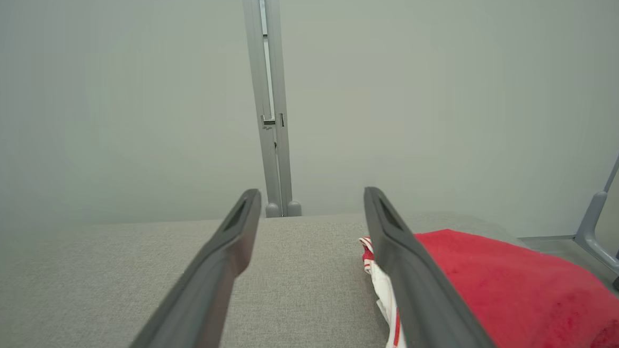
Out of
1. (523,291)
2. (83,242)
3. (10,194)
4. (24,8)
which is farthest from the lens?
(10,194)

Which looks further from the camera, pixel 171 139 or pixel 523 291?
pixel 171 139

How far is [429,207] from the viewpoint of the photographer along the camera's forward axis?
80.3cm

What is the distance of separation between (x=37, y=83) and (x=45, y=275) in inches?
23.24

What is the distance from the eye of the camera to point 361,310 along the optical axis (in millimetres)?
286

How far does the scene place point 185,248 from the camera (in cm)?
39.1

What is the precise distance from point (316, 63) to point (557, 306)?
60.6cm

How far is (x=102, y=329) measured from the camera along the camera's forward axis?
0.857 ft

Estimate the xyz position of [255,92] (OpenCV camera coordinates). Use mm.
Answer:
(-136, -206, 664)

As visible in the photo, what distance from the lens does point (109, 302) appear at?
29.5 cm

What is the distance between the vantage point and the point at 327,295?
11.93 inches

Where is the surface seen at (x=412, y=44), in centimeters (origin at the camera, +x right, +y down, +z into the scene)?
(24.9, -31.1, 63.2)

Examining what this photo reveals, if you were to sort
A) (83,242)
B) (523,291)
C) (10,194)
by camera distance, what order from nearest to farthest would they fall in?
(523,291) → (83,242) → (10,194)

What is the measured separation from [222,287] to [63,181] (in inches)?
38.46

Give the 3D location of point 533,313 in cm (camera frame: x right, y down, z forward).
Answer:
(19.3, 12.0, 22.1)

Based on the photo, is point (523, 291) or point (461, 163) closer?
point (523, 291)

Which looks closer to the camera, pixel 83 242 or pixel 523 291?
pixel 523 291

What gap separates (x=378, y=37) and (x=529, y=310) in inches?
23.60

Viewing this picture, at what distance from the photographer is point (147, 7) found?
58.1 cm

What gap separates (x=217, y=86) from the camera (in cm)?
65.6

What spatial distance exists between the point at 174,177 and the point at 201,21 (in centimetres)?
41.7

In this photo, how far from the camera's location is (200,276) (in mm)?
70

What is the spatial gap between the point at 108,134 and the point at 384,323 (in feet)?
2.632
